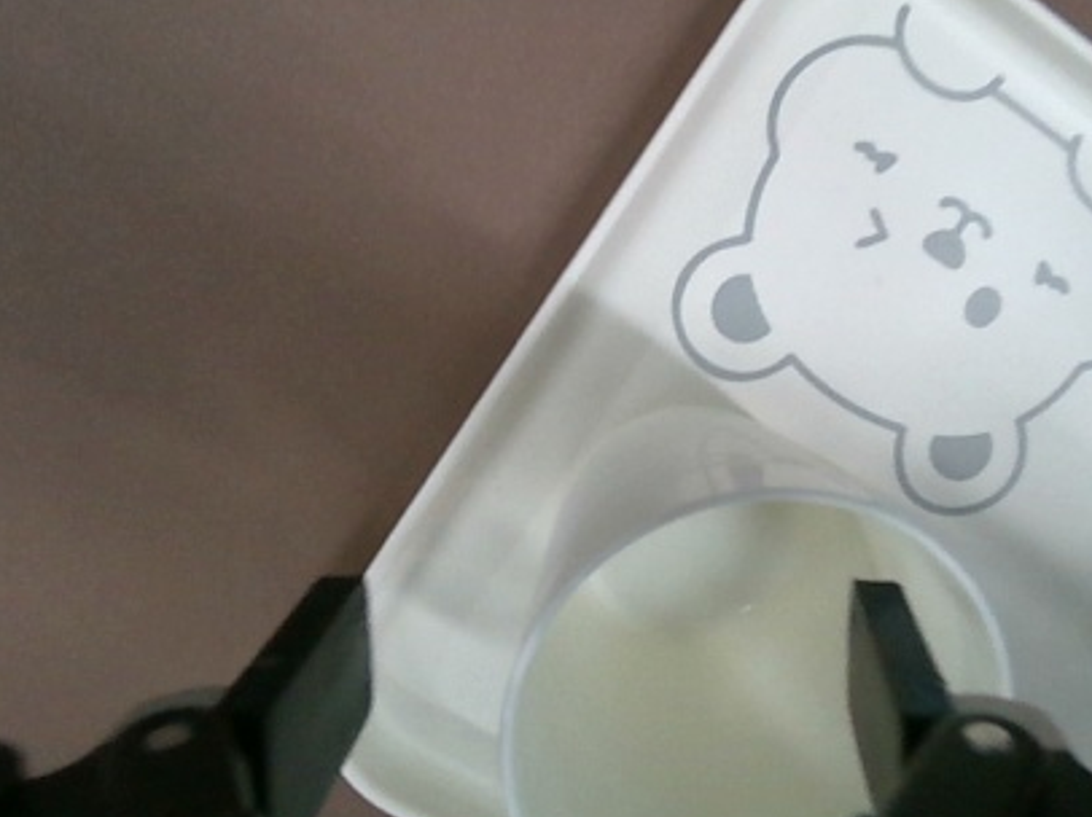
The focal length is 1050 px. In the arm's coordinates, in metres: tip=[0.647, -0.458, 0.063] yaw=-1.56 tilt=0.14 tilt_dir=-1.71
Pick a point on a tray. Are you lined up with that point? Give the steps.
Tray: pixel (913, 235)
Spot straight below the gripper: (583, 508)
Gap right in the picture ~ 0.075 m
Gap up in the picture ~ 0.059 m
Picture right, in the arm's axes = (cos(yaw), sin(yaw)) = (cos(-1.56), sin(-1.56)) = (0.011, -1.000)
Picture up, in the arm's axes = (-sin(yaw), cos(yaw)) = (1.000, 0.011)
Move = gap right * picture right + gap up * picture up = 0.075 * (0.011, -1.000) + 0.059 * (1.000, 0.011) = (0.060, -0.074) m
Target = tip + move = (0.647, -0.458) + (0.060, -0.074) = (0.707, -0.532) m
Distance to move = sqrt(0.060**2 + (-0.074)**2) = 0.095 m
Lined up (within 0.02 m)? 0.095 >= 0.02, so no
